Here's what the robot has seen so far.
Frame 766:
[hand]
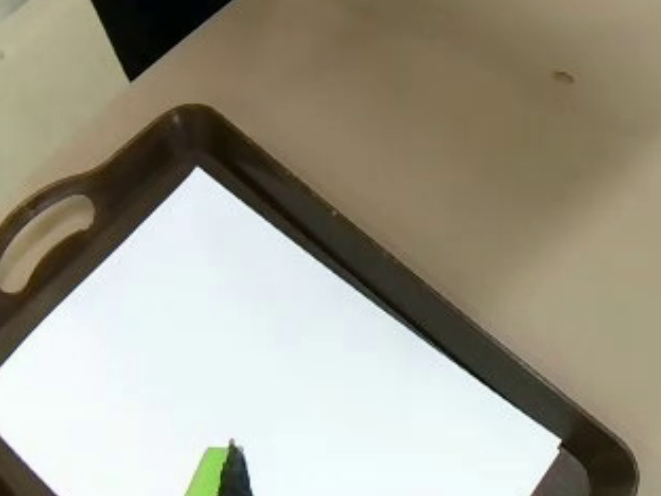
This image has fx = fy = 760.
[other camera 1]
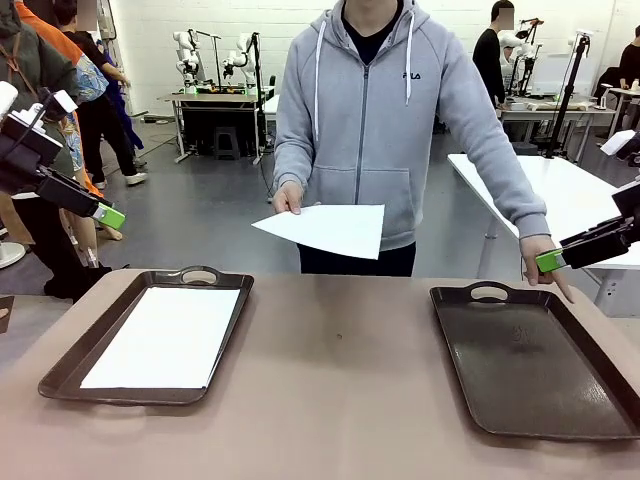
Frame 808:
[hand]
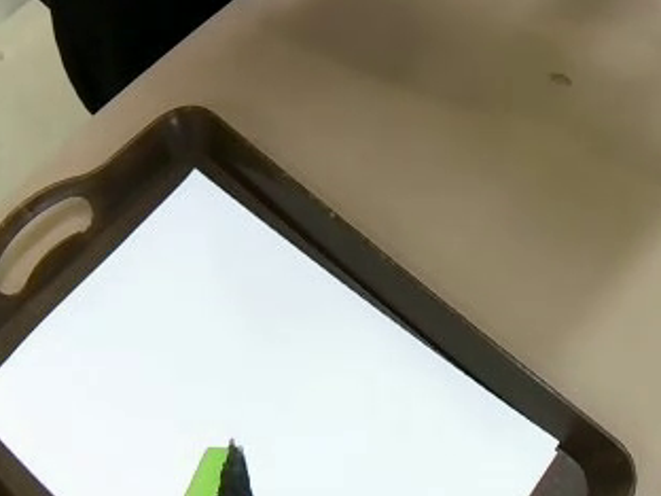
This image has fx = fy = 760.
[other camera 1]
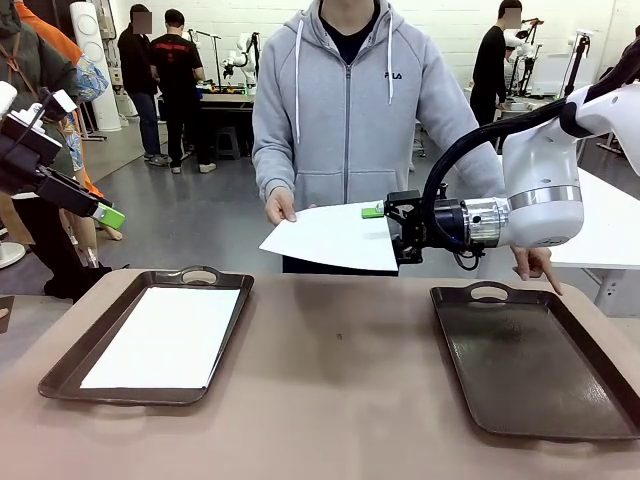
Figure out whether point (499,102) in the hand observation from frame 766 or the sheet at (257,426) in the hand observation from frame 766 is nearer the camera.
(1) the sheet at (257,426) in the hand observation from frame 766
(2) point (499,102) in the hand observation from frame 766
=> 1
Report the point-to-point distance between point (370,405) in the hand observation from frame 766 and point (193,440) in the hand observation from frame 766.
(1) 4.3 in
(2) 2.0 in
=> 1
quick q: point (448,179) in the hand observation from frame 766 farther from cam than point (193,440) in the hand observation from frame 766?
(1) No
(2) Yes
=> 2
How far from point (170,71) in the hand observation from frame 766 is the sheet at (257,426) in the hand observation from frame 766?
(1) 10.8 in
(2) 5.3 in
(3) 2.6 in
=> 1
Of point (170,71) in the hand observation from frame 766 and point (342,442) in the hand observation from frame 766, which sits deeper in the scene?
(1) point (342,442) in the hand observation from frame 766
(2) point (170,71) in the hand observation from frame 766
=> 2
